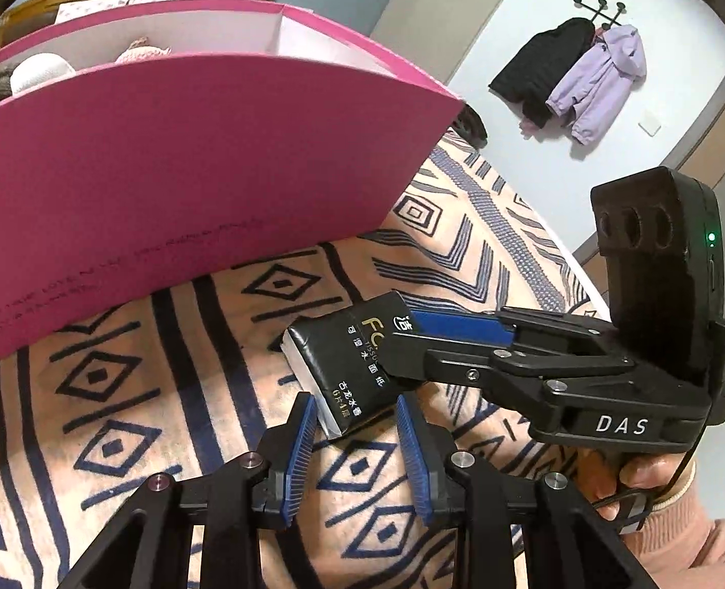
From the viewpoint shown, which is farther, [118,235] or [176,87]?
[118,235]

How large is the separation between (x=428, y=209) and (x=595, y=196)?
5.67 inches

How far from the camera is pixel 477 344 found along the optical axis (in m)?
0.110

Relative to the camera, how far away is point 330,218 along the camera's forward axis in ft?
0.547

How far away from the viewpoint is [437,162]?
0.335 m

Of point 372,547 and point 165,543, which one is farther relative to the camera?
point 372,547

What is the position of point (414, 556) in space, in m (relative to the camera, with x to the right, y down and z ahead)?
(0.024, 0.114, 0.102)

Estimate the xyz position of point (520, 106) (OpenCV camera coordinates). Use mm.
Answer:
(783, -959, 1227)

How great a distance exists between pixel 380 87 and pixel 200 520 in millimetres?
154

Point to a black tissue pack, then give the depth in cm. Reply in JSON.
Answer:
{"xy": [341, 364], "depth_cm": 12.1}

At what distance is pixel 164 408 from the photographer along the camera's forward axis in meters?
0.100

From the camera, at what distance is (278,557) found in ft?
0.278

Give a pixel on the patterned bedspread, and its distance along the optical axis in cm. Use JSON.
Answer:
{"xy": [117, 420], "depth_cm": 8.8}

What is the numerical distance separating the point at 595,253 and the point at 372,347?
1.477m

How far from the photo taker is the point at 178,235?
0.108m

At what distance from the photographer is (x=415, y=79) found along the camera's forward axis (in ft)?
0.497

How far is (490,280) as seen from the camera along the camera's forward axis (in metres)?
0.244

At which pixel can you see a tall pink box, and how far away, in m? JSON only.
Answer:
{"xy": [178, 176], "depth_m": 0.087}

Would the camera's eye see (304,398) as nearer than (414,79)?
Yes

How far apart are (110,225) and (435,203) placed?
0.812 ft
